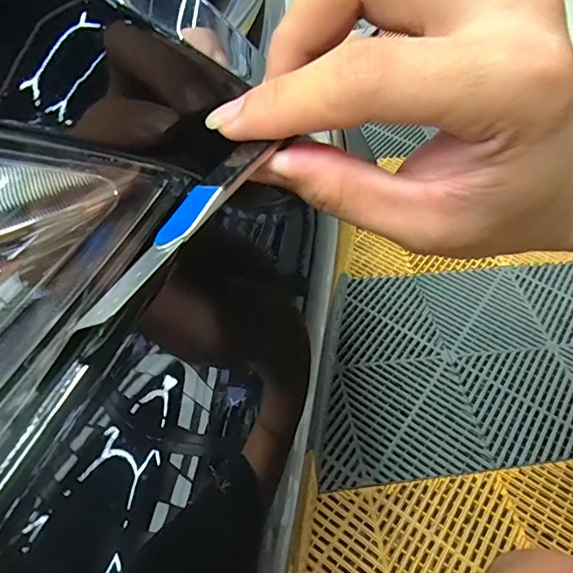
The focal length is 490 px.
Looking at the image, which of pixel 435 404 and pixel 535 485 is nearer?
pixel 535 485

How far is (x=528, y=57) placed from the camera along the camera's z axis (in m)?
0.121

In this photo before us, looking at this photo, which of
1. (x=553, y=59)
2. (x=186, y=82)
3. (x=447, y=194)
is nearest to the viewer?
(x=553, y=59)

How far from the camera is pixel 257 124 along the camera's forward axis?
0.475 feet

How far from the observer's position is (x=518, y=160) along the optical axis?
136 mm

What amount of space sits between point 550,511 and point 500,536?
0.087 m

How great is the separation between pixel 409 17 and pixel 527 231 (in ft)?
0.261

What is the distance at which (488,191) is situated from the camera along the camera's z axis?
0.481ft

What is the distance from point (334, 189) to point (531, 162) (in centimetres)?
5.7

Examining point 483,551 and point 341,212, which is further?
point 483,551

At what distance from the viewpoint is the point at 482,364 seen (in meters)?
0.843

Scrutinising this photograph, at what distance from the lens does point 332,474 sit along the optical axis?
2.321 ft

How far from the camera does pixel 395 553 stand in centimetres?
64.7

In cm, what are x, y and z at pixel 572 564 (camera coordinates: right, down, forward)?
(22.5, 21.9, 38.4)

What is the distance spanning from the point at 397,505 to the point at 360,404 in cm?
15.7

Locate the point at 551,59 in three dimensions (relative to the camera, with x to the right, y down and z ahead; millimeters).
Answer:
(65, -56, 120)

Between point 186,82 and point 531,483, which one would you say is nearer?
point 186,82

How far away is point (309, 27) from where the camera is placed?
0.141 metres

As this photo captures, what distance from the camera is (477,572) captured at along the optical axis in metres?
0.635

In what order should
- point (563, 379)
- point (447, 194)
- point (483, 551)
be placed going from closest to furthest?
point (447, 194) → point (483, 551) → point (563, 379)

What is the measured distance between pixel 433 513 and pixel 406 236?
2.097 ft

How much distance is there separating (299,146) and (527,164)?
0.219ft

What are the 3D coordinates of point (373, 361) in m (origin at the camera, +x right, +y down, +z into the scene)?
(0.149, 0.129, 0.835)
